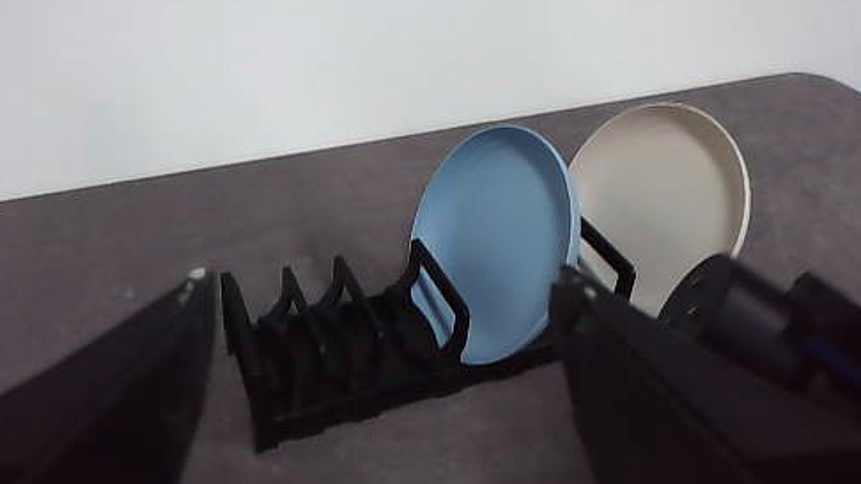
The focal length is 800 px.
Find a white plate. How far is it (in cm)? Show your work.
Position in the image: (661, 179)
Edges: (604, 233), (741, 154)
Apparent span = √((741 - 604)² + (233 - 154)²) = 158 px
True span ≈ 14.7 cm
Depth = focal length × true span / apparent span = 800 × 14.7 / 158 = 74.4 cm
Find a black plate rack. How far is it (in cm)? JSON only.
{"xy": [342, 357], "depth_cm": 65.4}
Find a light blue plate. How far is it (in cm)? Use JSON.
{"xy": [496, 220], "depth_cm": 69.6}
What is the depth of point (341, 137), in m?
0.993
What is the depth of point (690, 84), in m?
1.148
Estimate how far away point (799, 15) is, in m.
1.149
